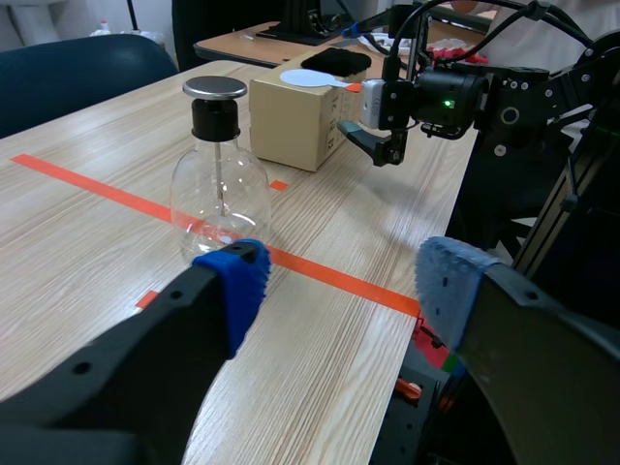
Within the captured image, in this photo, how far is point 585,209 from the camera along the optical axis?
7.68 inches

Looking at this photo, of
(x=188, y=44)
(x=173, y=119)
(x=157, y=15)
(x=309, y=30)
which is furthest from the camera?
(x=157, y=15)

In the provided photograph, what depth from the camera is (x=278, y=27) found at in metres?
1.095

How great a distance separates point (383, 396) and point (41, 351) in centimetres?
25.3

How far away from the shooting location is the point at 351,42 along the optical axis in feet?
3.564

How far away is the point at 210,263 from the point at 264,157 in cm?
42.8

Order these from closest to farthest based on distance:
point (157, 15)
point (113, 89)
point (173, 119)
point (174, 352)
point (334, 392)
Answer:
1. point (174, 352)
2. point (334, 392)
3. point (173, 119)
4. point (113, 89)
5. point (157, 15)

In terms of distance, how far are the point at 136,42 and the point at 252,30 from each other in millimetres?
465

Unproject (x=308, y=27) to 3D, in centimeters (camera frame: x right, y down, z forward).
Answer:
(-1.3, -60.5, 107.2)

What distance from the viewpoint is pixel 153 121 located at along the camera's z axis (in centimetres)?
59.5

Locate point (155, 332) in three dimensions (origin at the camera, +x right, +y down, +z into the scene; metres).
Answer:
(-0.034, 0.020, 0.082)

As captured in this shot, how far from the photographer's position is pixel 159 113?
0.620 meters

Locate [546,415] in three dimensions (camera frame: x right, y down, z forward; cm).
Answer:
(5.1, 3.8, 8.2)

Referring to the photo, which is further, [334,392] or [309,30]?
[309,30]

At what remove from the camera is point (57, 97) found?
610 millimetres

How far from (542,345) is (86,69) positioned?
792 mm

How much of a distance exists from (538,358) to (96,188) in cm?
48.1

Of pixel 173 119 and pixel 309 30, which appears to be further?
pixel 309 30

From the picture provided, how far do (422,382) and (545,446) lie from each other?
18.28 inches

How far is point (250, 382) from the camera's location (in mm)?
272

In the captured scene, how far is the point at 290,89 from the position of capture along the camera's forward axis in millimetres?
450

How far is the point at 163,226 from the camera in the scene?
0.400 meters

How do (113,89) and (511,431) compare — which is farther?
(113,89)
